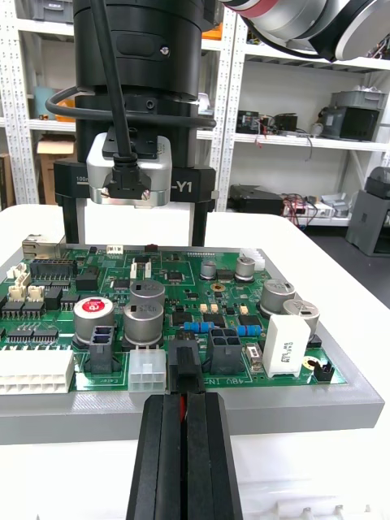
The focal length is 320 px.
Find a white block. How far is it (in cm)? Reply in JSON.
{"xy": [284, 345], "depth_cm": 12.8}
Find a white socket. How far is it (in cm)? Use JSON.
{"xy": [146, 371], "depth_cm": 12.6}
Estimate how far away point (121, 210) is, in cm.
81.6
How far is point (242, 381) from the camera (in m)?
0.13
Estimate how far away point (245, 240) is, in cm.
70.7
